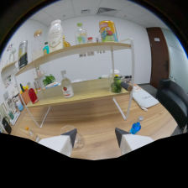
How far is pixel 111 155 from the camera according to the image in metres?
0.18

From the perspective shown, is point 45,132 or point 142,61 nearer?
point 45,132

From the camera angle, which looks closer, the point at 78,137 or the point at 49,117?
the point at 78,137

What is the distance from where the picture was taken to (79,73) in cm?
199.0

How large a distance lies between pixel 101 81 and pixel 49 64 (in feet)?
6.80

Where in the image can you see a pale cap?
(140,118)

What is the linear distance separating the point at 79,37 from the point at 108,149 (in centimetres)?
38.9

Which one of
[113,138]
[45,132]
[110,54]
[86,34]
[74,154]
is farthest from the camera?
[110,54]

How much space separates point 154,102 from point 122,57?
1963mm

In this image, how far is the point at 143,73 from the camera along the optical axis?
7.172 feet

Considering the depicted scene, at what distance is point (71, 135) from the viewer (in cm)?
10.1

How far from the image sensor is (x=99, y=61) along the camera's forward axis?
1893 mm

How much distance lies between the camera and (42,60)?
7.78 inches

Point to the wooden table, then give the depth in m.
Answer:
(101,119), 0.354 m

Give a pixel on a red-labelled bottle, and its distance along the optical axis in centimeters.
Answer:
(65, 88), 23.3 centimeters

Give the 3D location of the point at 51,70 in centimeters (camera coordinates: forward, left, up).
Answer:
(183.1, 125.6, 70.0)

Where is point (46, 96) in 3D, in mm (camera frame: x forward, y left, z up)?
(300, 228, -8)

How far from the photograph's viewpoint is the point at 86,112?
0.42m

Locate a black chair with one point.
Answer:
[174,101]

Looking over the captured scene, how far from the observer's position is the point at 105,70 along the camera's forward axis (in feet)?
6.63

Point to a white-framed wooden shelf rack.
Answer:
(84, 51)

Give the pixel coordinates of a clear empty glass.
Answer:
(79, 138)

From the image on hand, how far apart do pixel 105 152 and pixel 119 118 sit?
18.7cm
